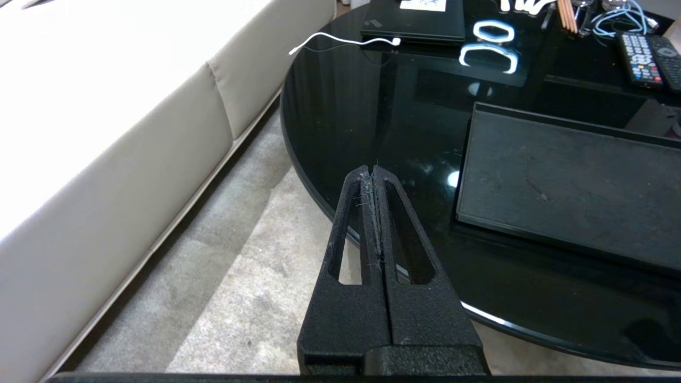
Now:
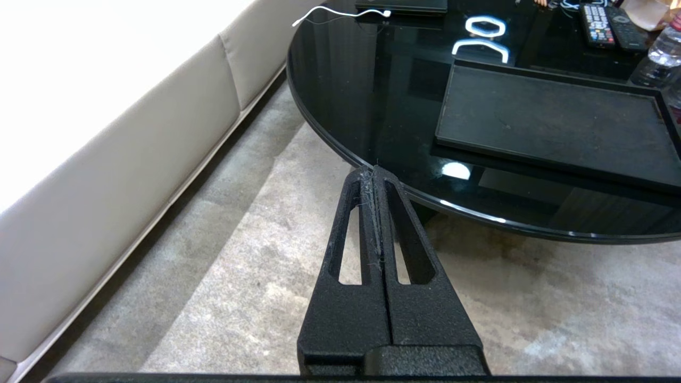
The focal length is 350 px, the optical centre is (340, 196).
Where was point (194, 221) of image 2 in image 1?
[181, 265]
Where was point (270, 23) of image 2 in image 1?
[266, 44]
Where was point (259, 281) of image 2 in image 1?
[250, 339]
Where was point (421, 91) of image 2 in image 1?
[436, 143]
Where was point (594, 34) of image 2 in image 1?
[636, 71]
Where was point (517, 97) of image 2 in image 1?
[552, 154]
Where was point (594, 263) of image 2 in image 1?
hidden
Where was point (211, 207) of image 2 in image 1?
[200, 248]
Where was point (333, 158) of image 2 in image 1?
hidden
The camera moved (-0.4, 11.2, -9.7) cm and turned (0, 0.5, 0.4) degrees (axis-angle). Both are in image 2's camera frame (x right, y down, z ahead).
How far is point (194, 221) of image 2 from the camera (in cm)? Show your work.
Match in image 1: (181, 265)
Lens distortion: small
Corrected for the turn = (181, 265) rotated by (0, -0.5, -0.4) degrees = (178, 266)
Shift in y = 266 - 221 = 45 px
Pixels from centre = 266 - 196 = 70 px
Depth = (focal length · move down - pixels from centre · move ahead) / shift = (350 · 11.2 - 70 · (-9.7)) / 45 = (3920 - (-679)) / 45 = 4599 / 45 = 102.2 cm
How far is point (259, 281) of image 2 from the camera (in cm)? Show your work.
Match in image 1: (250, 339)
Lens distortion: small
Corrected for the turn = (250, 339) rotated by (0, -0.5, -0.4) degrees = (248, 340)
Shift in y = 340 - 281 = 59 px
Pixels from centre = 340 - 196 = 144 px
Depth = (focal length · move down - pixels from centre · move ahead) / shift = (350 · 11.2 - 144 · (-9.7)) / 59 = (3920 - (-1396.8)) / 59 = 5316.8 / 59 = 90.1 cm
